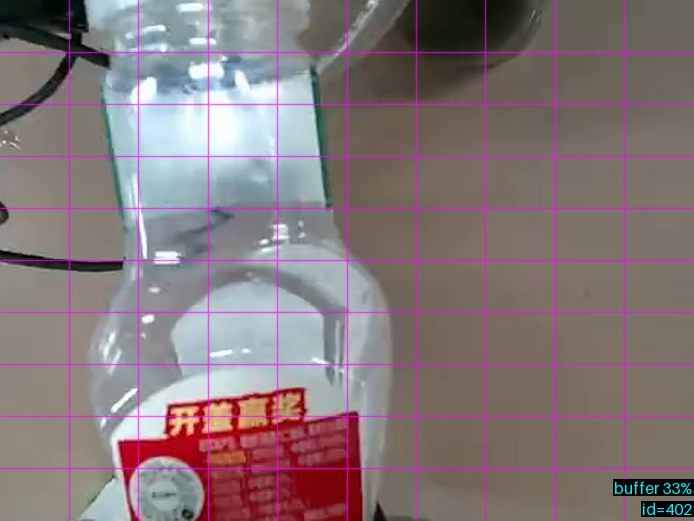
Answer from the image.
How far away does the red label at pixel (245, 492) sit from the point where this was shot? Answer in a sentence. The image puts the red label at pixel (245, 492) at a depth of 9.0cm.
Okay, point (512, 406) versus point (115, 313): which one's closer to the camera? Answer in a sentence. Between point (512, 406) and point (115, 313), the one more in the foreground is point (115, 313).
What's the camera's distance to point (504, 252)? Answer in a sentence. The image puts point (504, 252) at a depth of 51.1cm.
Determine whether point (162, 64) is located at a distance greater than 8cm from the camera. yes
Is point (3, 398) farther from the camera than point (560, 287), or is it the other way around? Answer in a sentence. Of the pair point (3, 398) and point (560, 287), the one farther out is point (3, 398).
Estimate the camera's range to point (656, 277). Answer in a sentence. From the lens, point (656, 277) is about 47.2cm away.
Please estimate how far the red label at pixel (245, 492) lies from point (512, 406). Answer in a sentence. The straight-line distance between the red label at pixel (245, 492) and point (512, 406) is 49.8cm.
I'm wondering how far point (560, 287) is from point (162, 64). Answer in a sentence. Measured in 3D, the distance from point (162, 64) to point (560, 287) is 46.1cm.
